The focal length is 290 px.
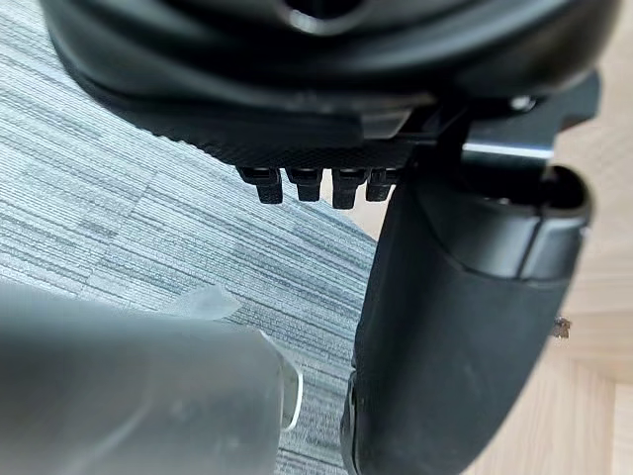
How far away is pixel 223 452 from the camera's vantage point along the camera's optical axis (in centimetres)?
9.1

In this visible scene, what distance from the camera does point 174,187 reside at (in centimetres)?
46.4

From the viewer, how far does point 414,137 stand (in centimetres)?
5.4

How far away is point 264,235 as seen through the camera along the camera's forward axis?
50.0 centimetres

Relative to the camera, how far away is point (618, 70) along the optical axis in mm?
179

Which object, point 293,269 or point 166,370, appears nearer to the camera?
point 166,370

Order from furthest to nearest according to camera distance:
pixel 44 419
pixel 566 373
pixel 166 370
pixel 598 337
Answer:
pixel 566 373 → pixel 598 337 → pixel 166 370 → pixel 44 419

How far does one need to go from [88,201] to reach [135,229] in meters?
0.07

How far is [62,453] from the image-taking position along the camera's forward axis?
0.204ft

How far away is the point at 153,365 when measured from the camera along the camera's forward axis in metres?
0.09

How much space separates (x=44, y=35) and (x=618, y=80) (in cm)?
71.4

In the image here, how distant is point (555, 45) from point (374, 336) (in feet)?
0.18

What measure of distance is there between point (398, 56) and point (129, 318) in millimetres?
108

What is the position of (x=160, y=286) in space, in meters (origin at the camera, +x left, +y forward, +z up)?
(0.246, 0.430, -0.050)

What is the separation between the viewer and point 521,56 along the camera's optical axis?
3.9 cm

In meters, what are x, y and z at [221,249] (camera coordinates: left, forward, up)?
(0.174, 0.471, 0.004)

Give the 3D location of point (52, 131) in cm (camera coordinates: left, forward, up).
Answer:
(39.9, 42.1, 17.4)

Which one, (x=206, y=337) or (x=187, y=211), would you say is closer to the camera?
(x=206, y=337)

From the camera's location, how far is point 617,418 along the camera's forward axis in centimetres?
56.8

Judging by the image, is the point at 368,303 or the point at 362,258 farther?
the point at 362,258

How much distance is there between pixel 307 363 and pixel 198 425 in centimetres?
41.2

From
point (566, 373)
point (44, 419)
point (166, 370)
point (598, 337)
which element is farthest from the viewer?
point (566, 373)

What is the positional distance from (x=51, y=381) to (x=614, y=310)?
494 millimetres
